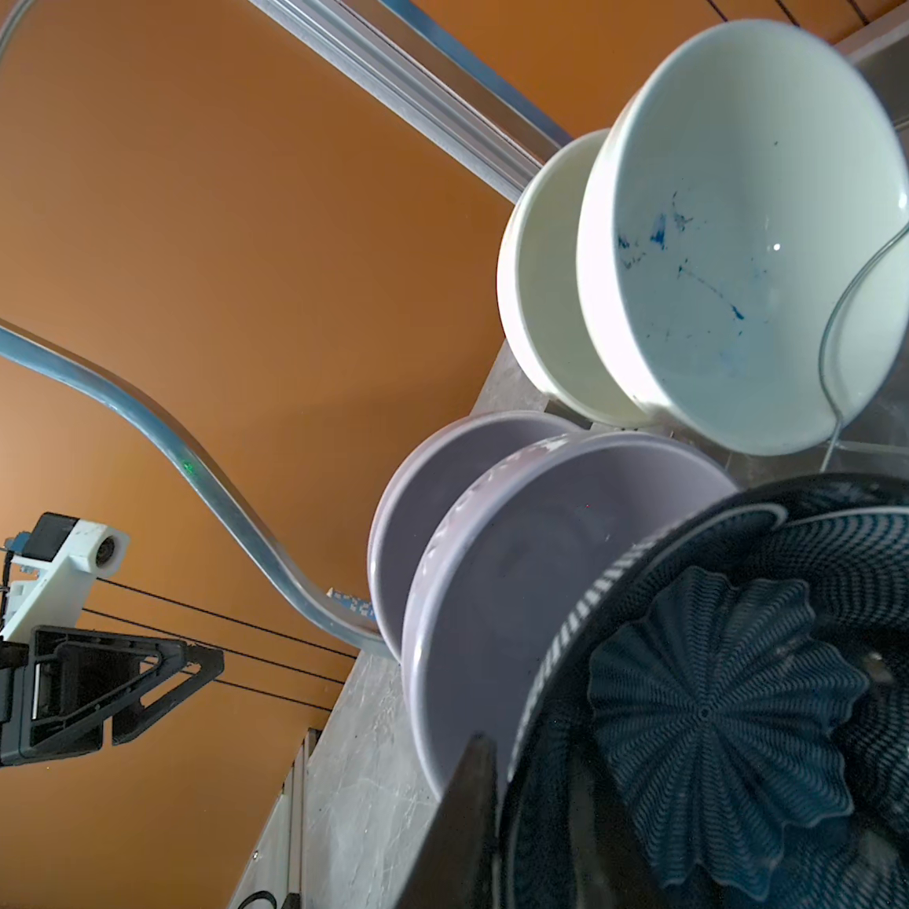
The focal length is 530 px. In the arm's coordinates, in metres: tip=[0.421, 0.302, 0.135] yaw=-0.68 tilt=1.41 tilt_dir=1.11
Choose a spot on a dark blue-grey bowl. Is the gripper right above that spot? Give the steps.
Dark blue-grey bowl: pixel (717, 719)
Where the gripper would land: (774, 836)
Offset right in the picture ≈ 0.006 m, after correcting for the viewing angle (in raw pixels, the point is left of the landing spot)
Offset up in the picture ≈ 0.019 m
Picture right, in the arm's axes = (cos(yaw), sin(yaw)) = (cos(-0.68), sin(-0.68)) = (0.778, -0.629)
Picture up, in the arm's axes = (-sin(yaw), cos(yaw)) = (0.629, 0.778)
Move = offset right × picture right + offset up × picture up = 0.006 × (0.778, -0.629) + 0.019 × (0.629, 0.778) = (0.017, 0.011) m
Target = tip + move = (0.421, 0.302) + (0.017, 0.011) = (0.438, 0.313) m
Length of the move = √(0.017² + 0.011²) = 0.02025 m
Lined up (within 0.02 m)? 0.02025 ≥ 0.02, so no
